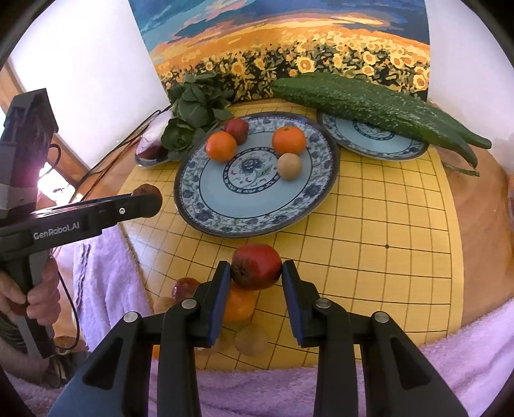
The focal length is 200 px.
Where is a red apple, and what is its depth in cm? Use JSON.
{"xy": [256, 268], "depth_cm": 10.9}
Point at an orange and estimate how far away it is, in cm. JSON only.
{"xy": [288, 139], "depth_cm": 18.0}
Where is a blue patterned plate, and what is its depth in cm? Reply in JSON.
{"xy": [241, 197], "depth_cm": 18.9}
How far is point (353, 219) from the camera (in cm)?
15.4
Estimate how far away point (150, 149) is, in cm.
23.1
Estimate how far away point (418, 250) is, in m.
0.123
